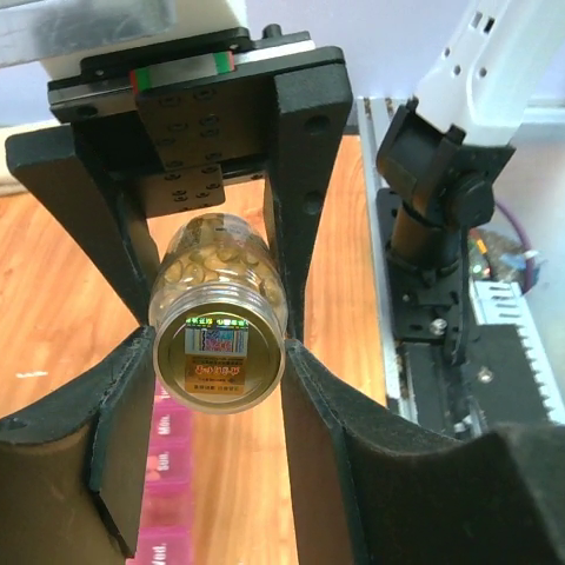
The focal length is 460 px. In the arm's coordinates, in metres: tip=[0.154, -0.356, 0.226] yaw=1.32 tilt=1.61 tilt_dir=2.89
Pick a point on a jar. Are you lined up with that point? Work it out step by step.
Jar: at (219, 312)
Going straight down, the gripper lands at: (220, 343)
Gap right in the image ≈ 0.001 m
Gap up in the image ≈ -0.002 m
Image right, in the arm's axes = (cos(yaw), sin(yaw)) = (cos(1.32), sin(1.32)) = (0.248, 0.969)
Image up, in the arm's axes = (-sin(yaw), cos(yaw)) = (-0.969, 0.248)
Move = gap right × image right + gap up × image up = 0.001 × (0.248, 0.969) + (-0.002) × (-0.969, 0.248) = (0.002, 0.000) m
New position = tip + move = (0.154, -0.356) + (0.002, 0.000) = (0.156, -0.356) m
Length of the move = √(0.002² + 0.000²) = 0.002 m
Lined up (within 0.02 m)? 0.002 < 0.02, so yes
